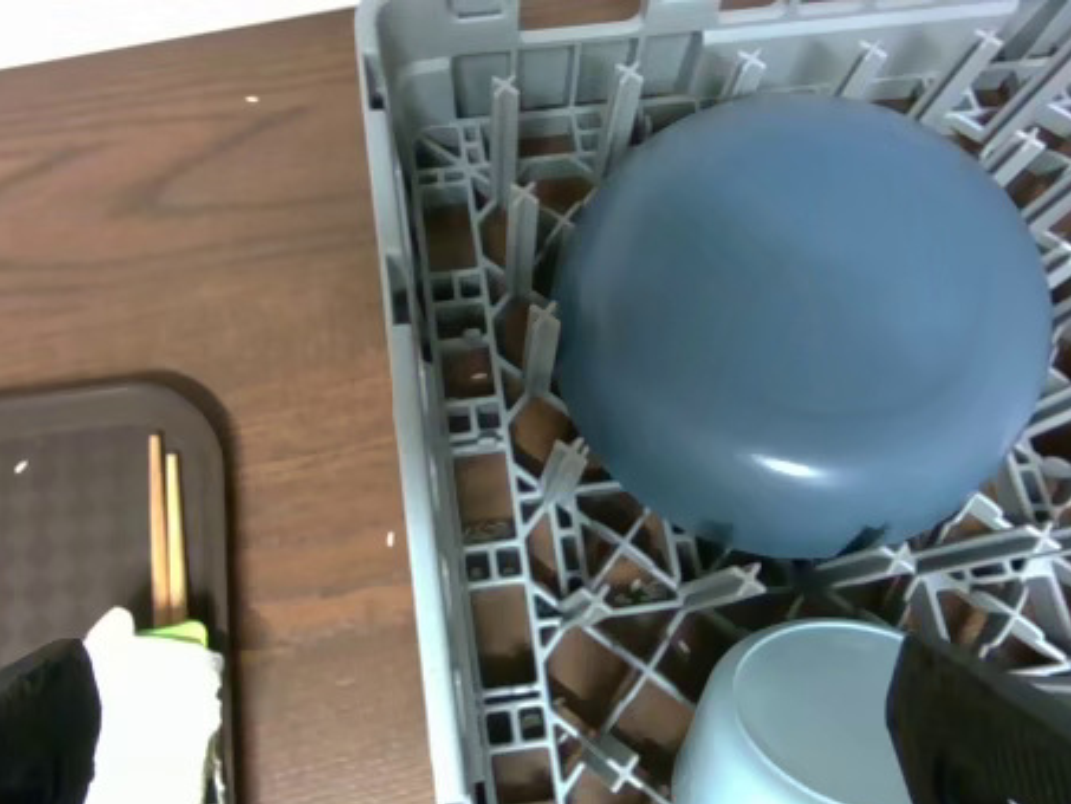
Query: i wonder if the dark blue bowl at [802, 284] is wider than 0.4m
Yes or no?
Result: No.
